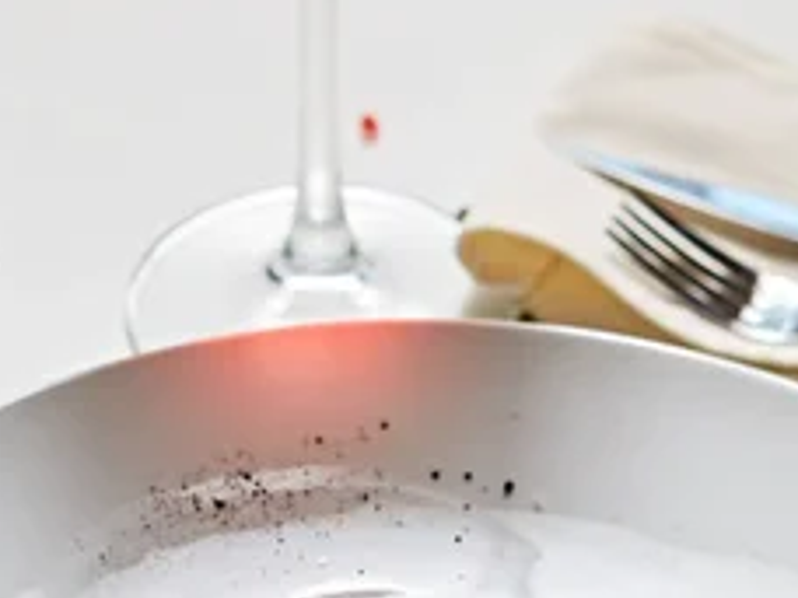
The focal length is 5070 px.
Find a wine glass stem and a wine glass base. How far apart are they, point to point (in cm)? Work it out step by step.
Wine glass stem: pixel (320, 106), depth ≈ 99.5 cm
Wine glass base: pixel (260, 299), depth ≈ 102.0 cm
Difference across the image ≈ 3.8 cm
Depth difference = 102.0 - 99.5 = 2.5 cm
Distance = sqrt(difference across the image^2 + depth difference^2) = sqrt(3.8^2 + 2.5^2) = 4.5 cm
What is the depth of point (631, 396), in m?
0.893
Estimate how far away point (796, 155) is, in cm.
100.1
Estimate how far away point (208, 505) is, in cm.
88.6
